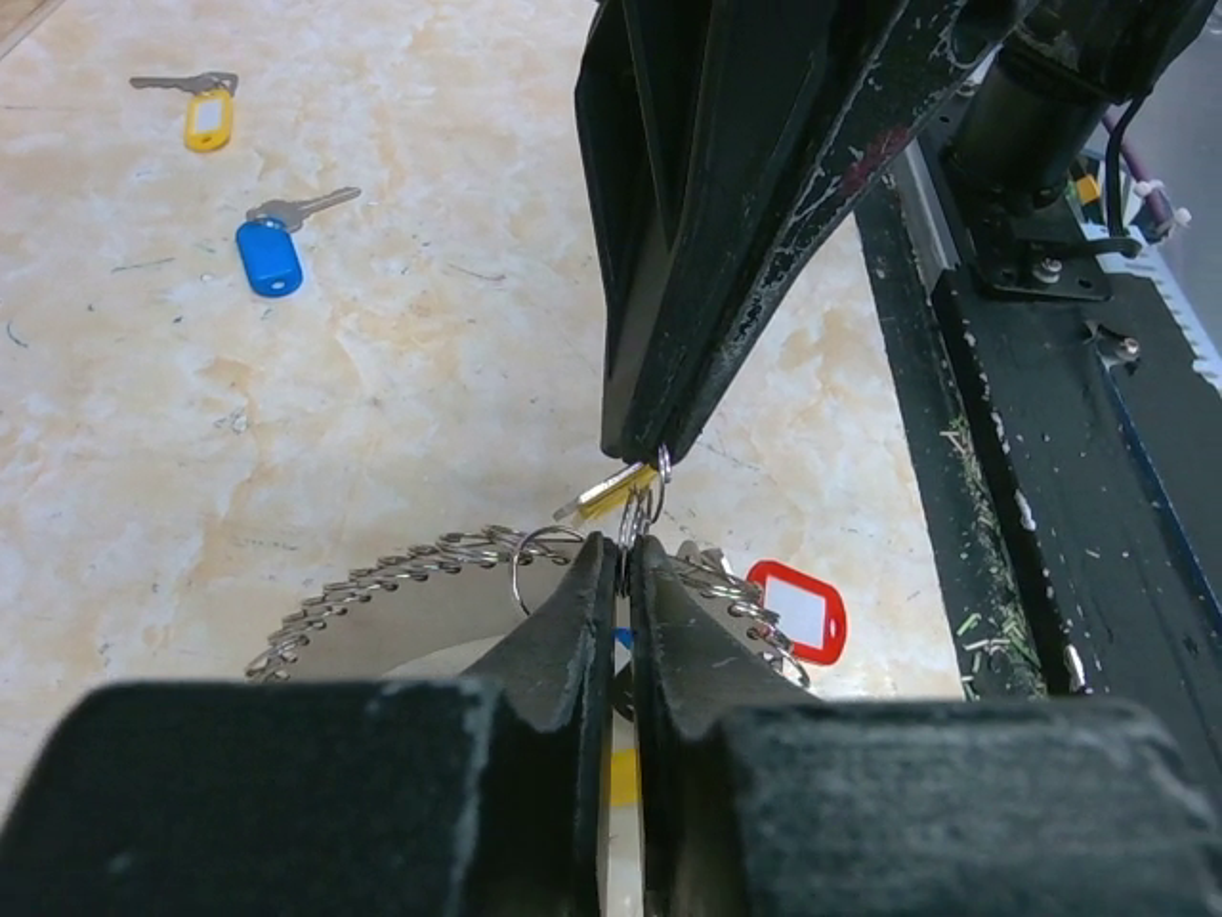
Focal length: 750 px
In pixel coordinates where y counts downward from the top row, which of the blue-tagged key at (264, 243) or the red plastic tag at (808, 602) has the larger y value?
the red plastic tag
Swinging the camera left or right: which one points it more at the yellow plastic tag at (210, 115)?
left
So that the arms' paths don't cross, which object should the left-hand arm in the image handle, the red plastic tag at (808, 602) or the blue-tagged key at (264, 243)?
the blue-tagged key
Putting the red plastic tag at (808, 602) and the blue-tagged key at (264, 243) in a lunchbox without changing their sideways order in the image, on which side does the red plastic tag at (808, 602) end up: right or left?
right
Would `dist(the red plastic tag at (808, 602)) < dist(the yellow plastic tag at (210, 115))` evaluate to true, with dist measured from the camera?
yes
